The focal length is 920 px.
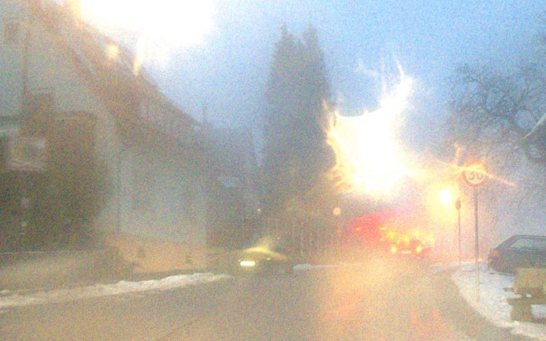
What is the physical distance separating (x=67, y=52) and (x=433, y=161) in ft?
56.6

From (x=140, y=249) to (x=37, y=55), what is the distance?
7536mm

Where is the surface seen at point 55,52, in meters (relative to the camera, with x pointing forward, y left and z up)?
(32.87, 7.71, 3.99)

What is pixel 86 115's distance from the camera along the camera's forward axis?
3220cm

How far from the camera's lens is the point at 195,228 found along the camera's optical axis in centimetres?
3921

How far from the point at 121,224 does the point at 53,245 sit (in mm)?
7469

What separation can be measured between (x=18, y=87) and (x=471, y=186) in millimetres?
19412

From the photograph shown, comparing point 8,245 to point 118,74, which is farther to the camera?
point 118,74

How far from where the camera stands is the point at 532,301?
15251 mm

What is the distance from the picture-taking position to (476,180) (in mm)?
19480

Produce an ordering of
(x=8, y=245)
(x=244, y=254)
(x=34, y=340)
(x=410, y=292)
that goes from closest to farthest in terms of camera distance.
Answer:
(x=34, y=340) < (x=410, y=292) < (x=8, y=245) < (x=244, y=254)

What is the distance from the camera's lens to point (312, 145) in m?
61.7

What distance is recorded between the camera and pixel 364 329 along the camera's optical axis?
14477 mm

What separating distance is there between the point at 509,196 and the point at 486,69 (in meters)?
11.6

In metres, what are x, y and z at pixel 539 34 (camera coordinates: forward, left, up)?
(31.42, -9.03, 4.36)

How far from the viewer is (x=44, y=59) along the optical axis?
3284 centimetres

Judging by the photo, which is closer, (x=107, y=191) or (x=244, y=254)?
(x=107, y=191)

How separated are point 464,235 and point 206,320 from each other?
6.54 meters

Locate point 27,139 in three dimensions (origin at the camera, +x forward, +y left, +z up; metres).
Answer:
(21.06, 5.61, 0.67)

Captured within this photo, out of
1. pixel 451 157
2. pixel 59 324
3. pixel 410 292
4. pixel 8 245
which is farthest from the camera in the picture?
pixel 8 245

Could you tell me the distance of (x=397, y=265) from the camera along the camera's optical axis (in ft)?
153

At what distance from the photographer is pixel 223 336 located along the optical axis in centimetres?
1359

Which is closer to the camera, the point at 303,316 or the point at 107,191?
the point at 303,316
